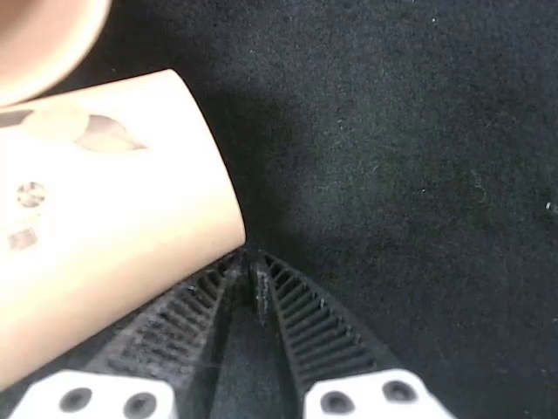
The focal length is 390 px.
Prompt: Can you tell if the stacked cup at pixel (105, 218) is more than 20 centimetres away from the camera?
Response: No

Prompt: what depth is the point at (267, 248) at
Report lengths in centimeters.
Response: 15.8 centimetres

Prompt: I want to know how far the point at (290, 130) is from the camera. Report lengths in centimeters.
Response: 16.0 centimetres

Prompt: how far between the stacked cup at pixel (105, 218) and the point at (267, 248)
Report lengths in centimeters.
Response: 7.3 centimetres

